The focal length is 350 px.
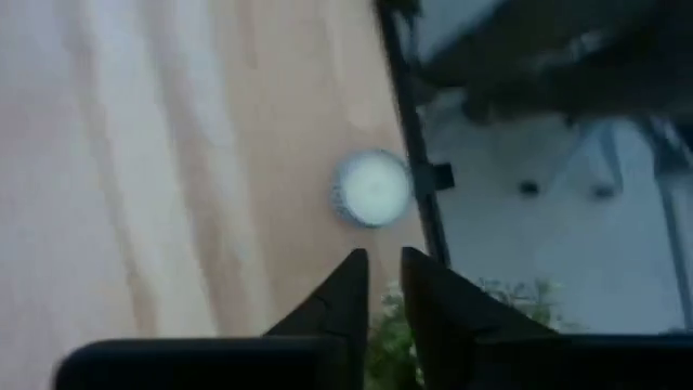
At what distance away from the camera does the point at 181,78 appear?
0.856 feet

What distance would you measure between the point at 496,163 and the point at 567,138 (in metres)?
0.089

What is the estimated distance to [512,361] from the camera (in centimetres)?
4.6

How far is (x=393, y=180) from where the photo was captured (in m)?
0.289

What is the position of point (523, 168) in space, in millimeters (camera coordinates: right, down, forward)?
(171, -30, 342)

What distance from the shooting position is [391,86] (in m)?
0.309

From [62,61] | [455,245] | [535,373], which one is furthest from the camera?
[455,245]

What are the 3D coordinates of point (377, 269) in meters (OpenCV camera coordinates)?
(0.024, 0.060, 0.298)

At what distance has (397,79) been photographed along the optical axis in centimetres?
31.1

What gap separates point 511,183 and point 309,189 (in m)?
0.197

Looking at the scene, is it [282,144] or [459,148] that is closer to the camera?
[282,144]

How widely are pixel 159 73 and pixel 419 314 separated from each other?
0.860ft

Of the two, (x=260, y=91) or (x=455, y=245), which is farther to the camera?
(x=455, y=245)

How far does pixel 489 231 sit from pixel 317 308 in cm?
29.6

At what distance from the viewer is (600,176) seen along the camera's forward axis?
36.6 cm

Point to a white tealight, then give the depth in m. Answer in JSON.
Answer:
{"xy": [371, 186], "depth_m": 0.286}

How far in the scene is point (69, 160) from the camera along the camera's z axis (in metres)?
0.239

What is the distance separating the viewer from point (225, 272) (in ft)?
0.865
